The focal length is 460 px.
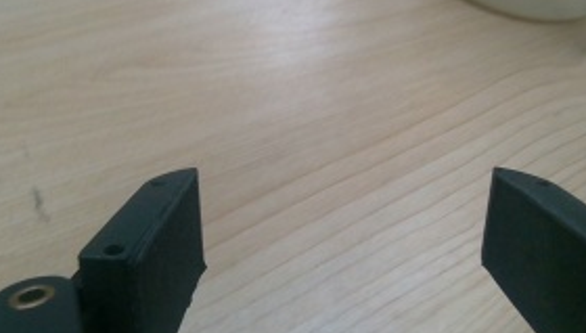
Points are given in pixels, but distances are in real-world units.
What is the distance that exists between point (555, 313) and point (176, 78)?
0.662 feet

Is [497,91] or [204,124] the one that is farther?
[497,91]

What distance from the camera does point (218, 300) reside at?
164mm

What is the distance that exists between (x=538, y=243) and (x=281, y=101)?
0.16 m

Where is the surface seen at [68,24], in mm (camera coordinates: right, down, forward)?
(-126, -80, 256)

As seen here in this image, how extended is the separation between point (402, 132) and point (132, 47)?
15.1 centimetres

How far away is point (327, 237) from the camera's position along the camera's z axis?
0.18m

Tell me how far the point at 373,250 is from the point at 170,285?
11.4cm

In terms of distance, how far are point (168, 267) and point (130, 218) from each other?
0.035 feet

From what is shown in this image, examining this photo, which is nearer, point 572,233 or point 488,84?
point 572,233

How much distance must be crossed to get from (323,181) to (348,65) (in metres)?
0.08

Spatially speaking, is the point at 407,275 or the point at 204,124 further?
the point at 204,124

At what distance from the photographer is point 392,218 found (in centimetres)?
19.1

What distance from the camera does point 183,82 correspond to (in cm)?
23.3

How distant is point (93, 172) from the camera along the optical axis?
0.20 meters

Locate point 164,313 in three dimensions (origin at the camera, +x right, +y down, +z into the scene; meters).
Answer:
(-0.022, 0.025, 0.077)

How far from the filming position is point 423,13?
0.29 meters

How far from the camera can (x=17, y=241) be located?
0.568 feet

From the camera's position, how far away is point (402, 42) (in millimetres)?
266

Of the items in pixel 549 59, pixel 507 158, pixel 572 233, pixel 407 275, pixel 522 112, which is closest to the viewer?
pixel 572 233

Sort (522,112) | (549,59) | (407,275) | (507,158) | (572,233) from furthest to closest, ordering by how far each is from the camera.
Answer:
(549,59)
(522,112)
(507,158)
(407,275)
(572,233)

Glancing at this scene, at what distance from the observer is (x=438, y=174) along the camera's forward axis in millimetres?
207

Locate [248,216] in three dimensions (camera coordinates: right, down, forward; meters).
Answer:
(-0.018, 0.021, 0.187)
